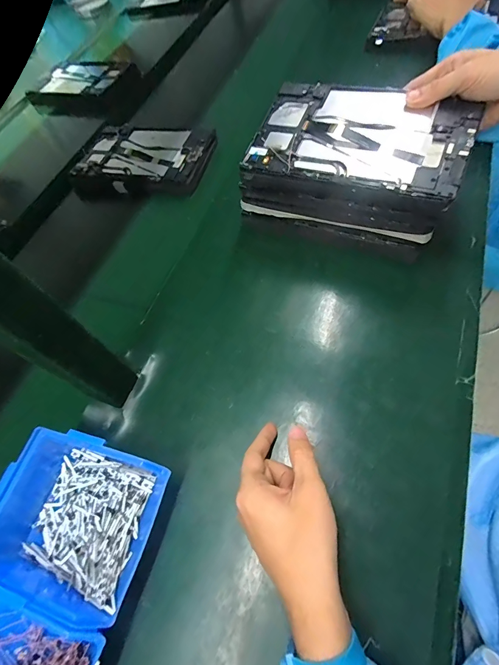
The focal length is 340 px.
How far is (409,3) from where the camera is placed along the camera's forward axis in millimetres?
674

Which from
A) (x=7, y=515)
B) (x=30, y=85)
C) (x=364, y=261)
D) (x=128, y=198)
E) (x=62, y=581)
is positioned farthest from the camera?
(x=30, y=85)

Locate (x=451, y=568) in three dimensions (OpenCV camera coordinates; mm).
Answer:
(169, 197, 286)

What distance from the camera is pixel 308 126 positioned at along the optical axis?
0.416 meters

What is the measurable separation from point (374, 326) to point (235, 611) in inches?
12.26

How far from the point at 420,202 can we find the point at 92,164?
1.838 feet

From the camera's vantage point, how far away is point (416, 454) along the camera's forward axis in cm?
32.7

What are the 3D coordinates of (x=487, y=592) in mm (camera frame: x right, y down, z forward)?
(234, 257, 338)

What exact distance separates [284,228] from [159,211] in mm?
232

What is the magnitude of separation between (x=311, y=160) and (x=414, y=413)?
0.994 feet

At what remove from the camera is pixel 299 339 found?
409 mm

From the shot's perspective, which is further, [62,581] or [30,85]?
[30,85]

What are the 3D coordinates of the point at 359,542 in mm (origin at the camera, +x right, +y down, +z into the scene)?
(97, 185, 301)

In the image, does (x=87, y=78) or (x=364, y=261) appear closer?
(x=364, y=261)

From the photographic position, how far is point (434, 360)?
37.1 cm

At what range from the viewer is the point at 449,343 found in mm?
376

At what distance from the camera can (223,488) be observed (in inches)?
13.41

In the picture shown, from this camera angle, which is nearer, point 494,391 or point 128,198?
point 128,198

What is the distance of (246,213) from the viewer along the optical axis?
48.6cm

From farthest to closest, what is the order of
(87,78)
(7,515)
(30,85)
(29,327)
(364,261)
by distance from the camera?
(30,85)
(87,78)
(364,261)
(7,515)
(29,327)

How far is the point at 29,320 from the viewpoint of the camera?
0.834 feet

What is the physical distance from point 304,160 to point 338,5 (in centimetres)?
85.1

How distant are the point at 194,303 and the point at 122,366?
13.3cm
